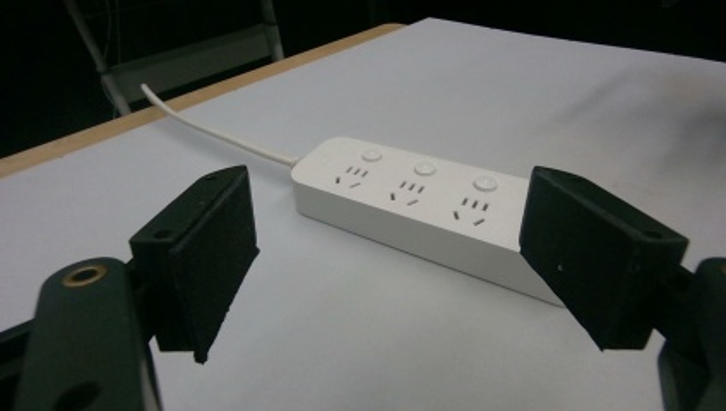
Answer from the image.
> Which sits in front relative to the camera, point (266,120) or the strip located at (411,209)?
In the comparison between point (266,120) and the strip located at (411,209), the closer to the camera is the strip located at (411,209).
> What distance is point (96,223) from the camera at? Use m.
The estimated depth of point (96,223) from the camera is 0.293 meters.
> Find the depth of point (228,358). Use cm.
From the viewpoint of this photo, point (228,358) is 19.6 centimeters away.
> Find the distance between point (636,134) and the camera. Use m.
The z-distance from the camera to point (636,134) is 0.335 meters.
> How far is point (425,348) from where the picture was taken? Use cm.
Seen from the camera, point (425,348) lies at a depth of 19.3 centimeters.
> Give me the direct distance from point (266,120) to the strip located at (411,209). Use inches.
Point (266,120) and the strip located at (411,209) sit about 9.5 inches from each other.
